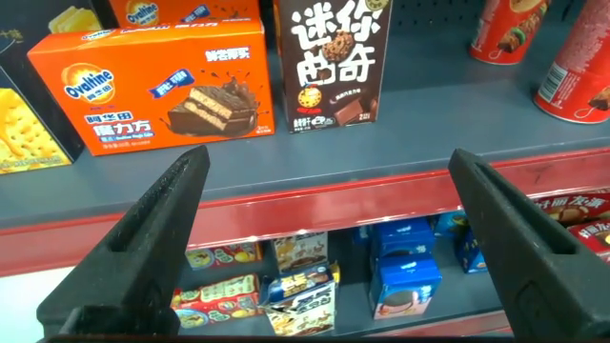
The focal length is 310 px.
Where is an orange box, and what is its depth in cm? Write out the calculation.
Position in the image: (162, 86)
Edges: (54, 97), (267, 73)
Size in pixels = √((267 − 54)² + (97 − 73)²) = 214 px
Actual size ≈ 18.5 cm
Distance from the camera = focal length × actual size / size in pixels = 310 × 18.5 / 214 = 26.8 cm
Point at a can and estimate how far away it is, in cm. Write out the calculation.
Position in the image: (511, 17)
Edges: (482, 16), (533, 37)
Size in pixels = √((533 − 482)² + (37 − 16)²) = 55 px
Actual size ≈ 6.8 cm
Distance from the camera = focal length × actual size / size in pixels = 310 × 6.8 / 55 = 38.3 cm
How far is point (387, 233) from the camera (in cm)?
60.8
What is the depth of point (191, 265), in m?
0.684
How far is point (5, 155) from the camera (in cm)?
29.9
